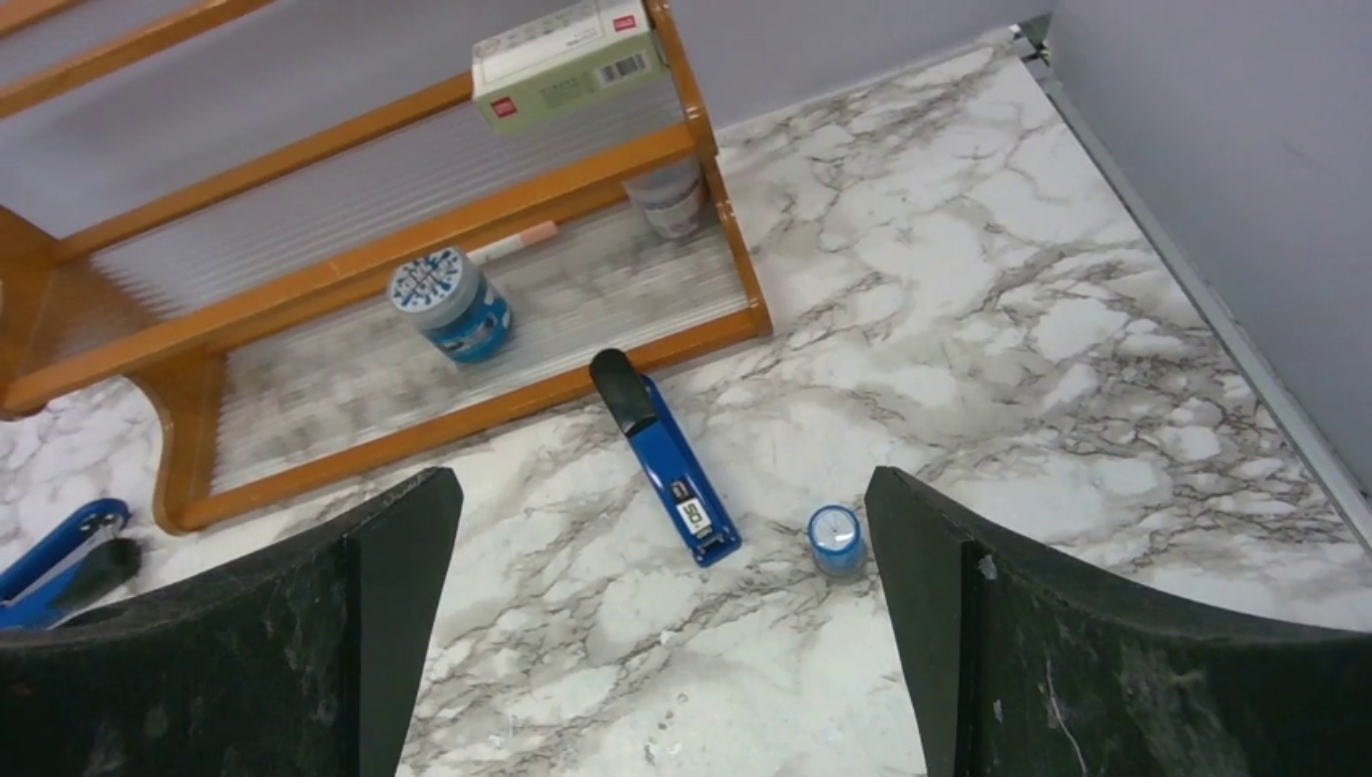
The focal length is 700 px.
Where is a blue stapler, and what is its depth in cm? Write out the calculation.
Pixel: (626, 389)
Endpoints: (605, 349), (722, 556)
Size in the image = √((722 − 605)² + (556 − 349)²) = 238 px
True size ≈ 15.4 cm
Depth = focal length × true size / size in the image = 700 × 15.4 / 238 = 45.3 cm
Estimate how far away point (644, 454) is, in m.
0.440
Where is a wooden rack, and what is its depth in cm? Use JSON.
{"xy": [73, 340], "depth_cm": 48.5}
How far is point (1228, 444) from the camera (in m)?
0.399
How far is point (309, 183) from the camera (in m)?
0.496
